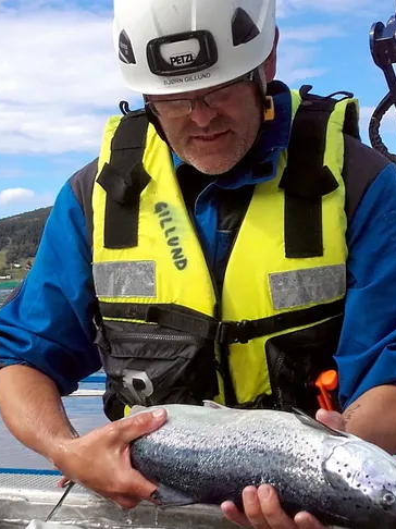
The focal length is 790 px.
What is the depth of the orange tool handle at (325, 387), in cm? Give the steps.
Endpoints: (328, 369), (328, 411)
Real span ≈ 12.0 cm
Span in pixels = 411 - 369 = 42 px
Depth = focal length · real span / span in pixels = 790 · 12.0 / 42 = 225.7 cm
